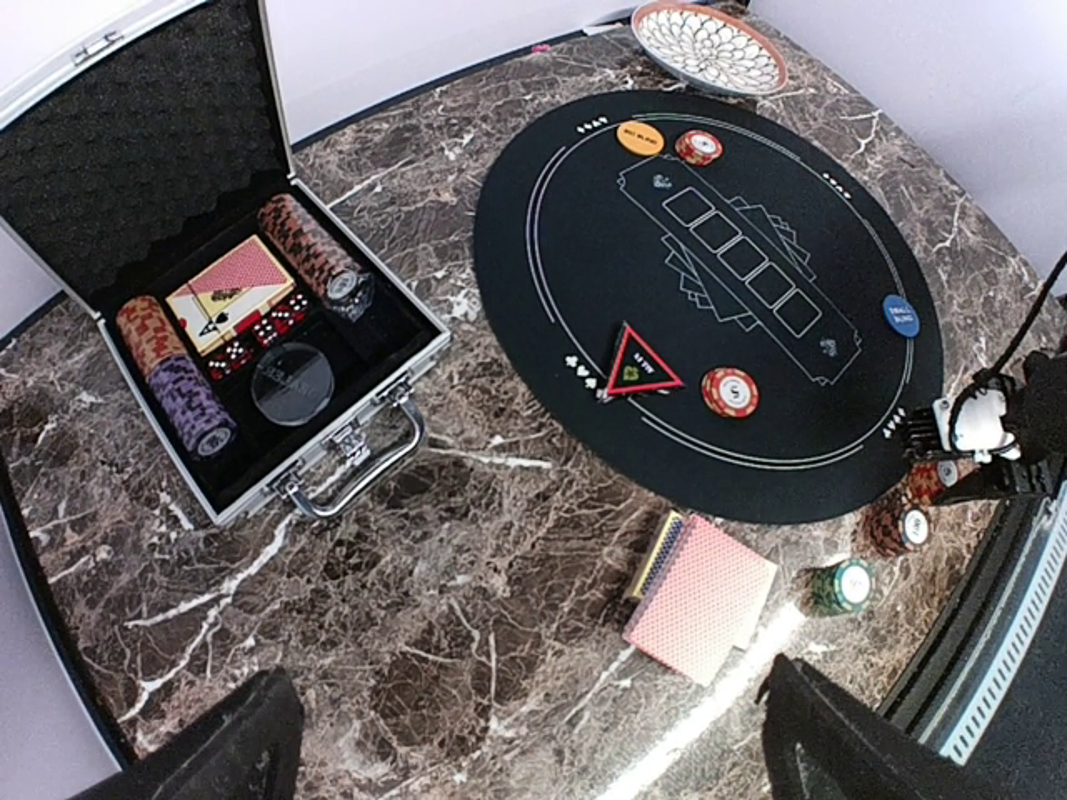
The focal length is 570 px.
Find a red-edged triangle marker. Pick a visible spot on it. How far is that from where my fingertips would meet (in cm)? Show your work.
Where the fingertips would meet: at (532, 704), depth ~ 9.2 cm
Red-edged triangle marker: at (639, 370), depth ~ 41.7 cm
Forward = object depth - fingertip depth = 41.7 - 9.2 = 32.5 cm
Right of the fingertips ~ 8.7 cm
Down from the fingertips ~ -7.7 cm
Total distance = sqrt(forward**2 + right**2 + down**2) = sqrt(32.5**2 + 8.7**2 + (-7.7)**2) = 34.5 cm
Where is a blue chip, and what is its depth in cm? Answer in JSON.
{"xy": [902, 317], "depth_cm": 48.0}
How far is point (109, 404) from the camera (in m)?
0.373
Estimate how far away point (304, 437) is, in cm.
35.4
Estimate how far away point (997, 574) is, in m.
0.391
